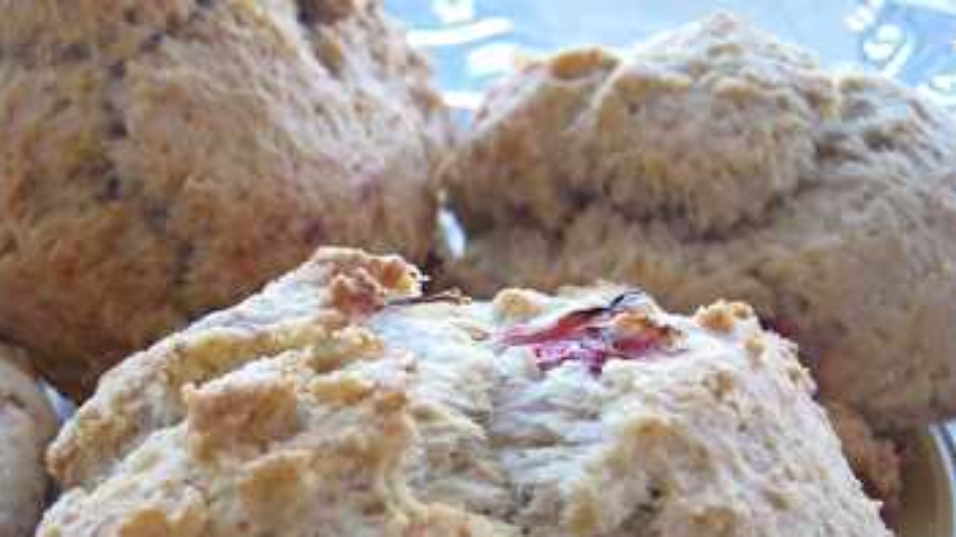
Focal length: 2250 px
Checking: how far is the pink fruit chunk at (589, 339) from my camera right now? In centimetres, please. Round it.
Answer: Estimated at 17 centimetres.
